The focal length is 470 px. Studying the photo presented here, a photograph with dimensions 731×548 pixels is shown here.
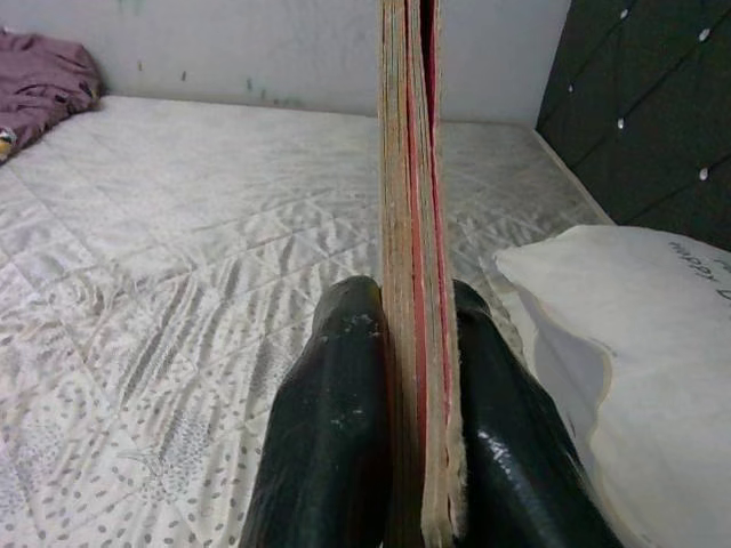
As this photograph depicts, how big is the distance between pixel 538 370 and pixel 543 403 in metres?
0.535

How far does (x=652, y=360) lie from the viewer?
43.3 centimetres

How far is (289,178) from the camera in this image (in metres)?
0.970

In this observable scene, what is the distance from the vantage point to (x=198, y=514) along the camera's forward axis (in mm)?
424

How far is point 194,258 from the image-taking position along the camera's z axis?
2.403 feet

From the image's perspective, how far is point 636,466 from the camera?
15.06 inches

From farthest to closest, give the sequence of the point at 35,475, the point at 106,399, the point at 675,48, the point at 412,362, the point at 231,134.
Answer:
the point at 231,134
the point at 675,48
the point at 106,399
the point at 35,475
the point at 412,362

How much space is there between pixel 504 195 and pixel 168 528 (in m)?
0.831

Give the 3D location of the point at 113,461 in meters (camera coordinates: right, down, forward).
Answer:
(-0.249, 0.188, 0.458)

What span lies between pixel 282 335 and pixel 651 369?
41.9cm

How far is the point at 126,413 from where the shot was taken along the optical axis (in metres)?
0.503

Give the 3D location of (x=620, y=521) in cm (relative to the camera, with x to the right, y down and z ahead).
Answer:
(21.2, 20.7, 38.2)

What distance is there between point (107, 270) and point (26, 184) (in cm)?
35.8

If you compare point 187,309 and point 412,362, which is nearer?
point 412,362

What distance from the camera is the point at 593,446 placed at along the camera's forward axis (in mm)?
421

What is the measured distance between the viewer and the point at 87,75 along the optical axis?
122.1cm

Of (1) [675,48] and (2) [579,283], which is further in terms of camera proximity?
(1) [675,48]

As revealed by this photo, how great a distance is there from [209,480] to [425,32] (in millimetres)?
471

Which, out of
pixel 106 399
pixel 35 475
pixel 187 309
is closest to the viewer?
pixel 35 475

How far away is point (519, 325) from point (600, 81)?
683 millimetres

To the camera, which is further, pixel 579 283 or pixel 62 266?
pixel 62 266

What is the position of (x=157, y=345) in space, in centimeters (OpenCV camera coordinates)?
(-26.3, 9.2, 58.4)

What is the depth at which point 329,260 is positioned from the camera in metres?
0.753
